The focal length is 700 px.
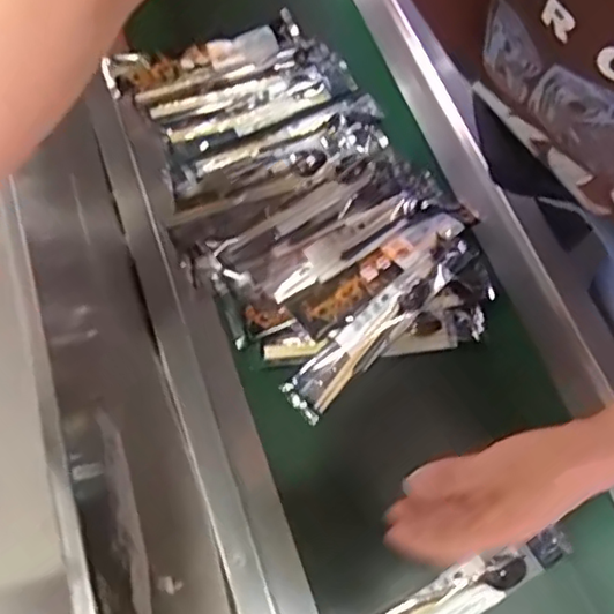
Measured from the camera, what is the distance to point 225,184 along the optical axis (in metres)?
0.840

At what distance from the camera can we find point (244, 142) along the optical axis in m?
0.868

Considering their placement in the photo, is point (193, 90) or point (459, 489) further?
point (193, 90)

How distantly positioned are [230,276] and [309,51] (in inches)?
12.90

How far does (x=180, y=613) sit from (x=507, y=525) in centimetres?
37.7

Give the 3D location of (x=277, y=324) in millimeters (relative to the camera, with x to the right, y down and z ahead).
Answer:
(-30, 19, 747)

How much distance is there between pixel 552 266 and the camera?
0.760 metres

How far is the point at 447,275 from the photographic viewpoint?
29.01 inches

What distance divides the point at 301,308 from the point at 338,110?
0.273m

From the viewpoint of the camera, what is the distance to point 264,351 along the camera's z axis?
29.33 inches

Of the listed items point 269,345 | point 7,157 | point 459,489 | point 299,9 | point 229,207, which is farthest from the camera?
point 299,9

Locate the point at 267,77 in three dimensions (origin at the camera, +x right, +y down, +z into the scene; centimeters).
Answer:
(-4.8, -28.7, 90.5)

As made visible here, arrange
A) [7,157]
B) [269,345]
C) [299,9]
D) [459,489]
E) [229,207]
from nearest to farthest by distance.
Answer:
[7,157], [459,489], [269,345], [229,207], [299,9]

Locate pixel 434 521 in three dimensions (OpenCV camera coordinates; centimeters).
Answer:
(8.1, 13.7, 44.0)

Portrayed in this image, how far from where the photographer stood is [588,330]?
2.403 ft

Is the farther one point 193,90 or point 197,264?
point 193,90

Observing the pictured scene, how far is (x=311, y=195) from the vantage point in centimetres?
81.2

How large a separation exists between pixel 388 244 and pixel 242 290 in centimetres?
16.5

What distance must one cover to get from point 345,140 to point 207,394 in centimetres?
33.3

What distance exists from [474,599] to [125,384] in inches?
16.42

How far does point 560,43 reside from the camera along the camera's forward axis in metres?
0.290

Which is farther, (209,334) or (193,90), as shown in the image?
(193,90)

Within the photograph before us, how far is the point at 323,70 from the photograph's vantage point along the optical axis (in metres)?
0.891
